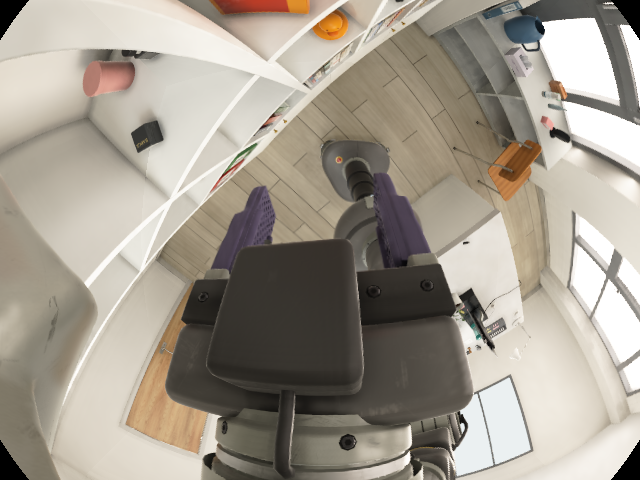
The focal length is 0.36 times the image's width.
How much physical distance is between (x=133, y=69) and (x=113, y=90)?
50 millimetres

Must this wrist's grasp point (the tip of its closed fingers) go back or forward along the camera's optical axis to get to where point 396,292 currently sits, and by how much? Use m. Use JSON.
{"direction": "back", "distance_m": 0.088}

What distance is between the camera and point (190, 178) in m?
0.430

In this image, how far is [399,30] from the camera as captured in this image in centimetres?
102.5

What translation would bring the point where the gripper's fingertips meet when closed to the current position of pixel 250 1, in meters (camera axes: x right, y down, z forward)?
(-0.086, -0.262, 0.003)

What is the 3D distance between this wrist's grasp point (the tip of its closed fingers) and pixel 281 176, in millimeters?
1789

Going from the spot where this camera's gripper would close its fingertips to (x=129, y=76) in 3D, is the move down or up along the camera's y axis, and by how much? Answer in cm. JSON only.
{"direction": "up", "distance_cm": 24.1}

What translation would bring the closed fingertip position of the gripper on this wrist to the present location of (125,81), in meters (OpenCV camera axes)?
(-0.322, -0.231, 0.054)

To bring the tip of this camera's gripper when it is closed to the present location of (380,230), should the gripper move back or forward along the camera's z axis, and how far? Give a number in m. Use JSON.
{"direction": "back", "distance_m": 0.021}

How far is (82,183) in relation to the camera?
0.688ft

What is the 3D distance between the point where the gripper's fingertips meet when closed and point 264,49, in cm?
24.8

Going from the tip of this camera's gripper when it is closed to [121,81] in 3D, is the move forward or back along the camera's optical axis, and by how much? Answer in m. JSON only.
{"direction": "forward", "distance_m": 0.045}

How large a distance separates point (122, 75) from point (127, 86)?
3.3 cm

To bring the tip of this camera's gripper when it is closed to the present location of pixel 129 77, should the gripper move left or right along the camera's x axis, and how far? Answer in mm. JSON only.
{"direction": "left", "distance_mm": 318}

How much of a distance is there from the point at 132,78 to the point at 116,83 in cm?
3.7

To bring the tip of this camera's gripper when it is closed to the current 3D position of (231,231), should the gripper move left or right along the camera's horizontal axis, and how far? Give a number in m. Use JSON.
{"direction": "left", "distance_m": 0.049}

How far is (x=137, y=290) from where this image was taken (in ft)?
6.447

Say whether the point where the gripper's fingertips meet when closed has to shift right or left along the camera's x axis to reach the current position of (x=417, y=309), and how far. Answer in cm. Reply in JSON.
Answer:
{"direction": "right", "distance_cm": 2.8}

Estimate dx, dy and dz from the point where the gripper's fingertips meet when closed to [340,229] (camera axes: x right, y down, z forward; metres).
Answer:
(0.068, -0.004, 0.603)

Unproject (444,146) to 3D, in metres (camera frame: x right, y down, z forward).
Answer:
(1.046, -0.786, 1.602)
